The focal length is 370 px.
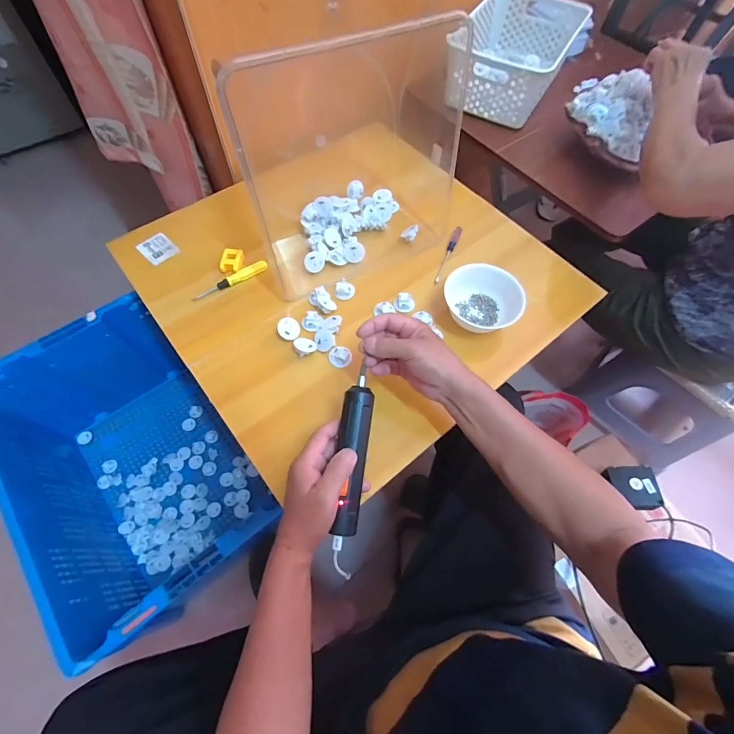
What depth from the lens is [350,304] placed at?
1.971ft

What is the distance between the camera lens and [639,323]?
2.425 feet

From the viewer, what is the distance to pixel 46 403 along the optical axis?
851 mm

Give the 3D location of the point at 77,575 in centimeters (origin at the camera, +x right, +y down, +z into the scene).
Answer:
(-49.4, 35.6, 64.0)

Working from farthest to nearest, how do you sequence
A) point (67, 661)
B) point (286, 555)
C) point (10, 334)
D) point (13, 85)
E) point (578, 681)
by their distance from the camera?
point (10, 334)
point (13, 85)
point (67, 661)
point (286, 555)
point (578, 681)

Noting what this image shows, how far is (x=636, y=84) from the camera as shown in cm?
68.8

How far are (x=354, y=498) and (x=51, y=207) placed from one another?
1903 millimetres

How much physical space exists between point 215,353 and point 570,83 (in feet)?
3.427

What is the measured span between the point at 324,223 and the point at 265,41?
0.287m

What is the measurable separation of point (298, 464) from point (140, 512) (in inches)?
27.55

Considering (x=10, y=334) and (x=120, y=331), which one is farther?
(x=10, y=334)

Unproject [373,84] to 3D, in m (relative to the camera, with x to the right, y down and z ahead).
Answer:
(0.012, -0.536, 0.711)

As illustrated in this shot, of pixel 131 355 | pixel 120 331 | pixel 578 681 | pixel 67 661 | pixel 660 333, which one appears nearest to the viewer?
pixel 578 681

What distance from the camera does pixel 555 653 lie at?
0.960 feet

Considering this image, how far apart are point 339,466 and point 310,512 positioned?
5.4 cm

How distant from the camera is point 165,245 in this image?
0.638m

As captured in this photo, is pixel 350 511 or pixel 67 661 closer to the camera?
pixel 350 511

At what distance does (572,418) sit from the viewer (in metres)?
0.891

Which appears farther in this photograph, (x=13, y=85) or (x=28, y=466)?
(x=13, y=85)

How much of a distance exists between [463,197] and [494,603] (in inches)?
26.71

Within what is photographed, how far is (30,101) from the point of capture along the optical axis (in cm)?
134.1

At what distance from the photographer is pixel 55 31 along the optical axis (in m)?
0.618

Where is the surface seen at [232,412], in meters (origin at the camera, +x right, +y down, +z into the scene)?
(-0.176, 0.060, 0.493)
